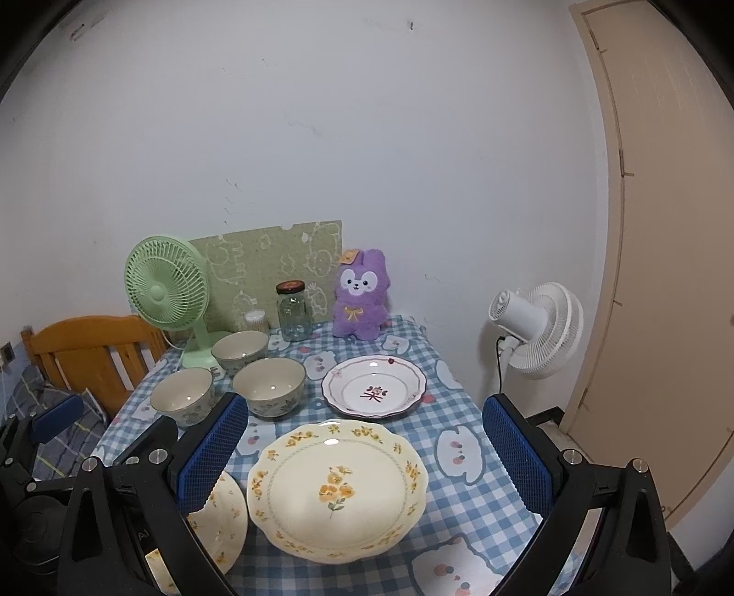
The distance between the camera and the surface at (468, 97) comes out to six hundred one millimetres.
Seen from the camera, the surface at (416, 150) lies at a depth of six hundred fifty-one millimetres.
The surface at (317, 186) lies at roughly six hundred fifty-three millimetres from the camera.
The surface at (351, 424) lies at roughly three hundred seventy-nine millimetres from the camera.
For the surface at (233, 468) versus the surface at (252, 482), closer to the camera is the surface at (252, 482).
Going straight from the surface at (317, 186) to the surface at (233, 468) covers six hundred thirty-seven millimetres.
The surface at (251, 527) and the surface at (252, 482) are sixty millimetres apart.
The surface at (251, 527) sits two hundred forty-seven millimetres from the camera.
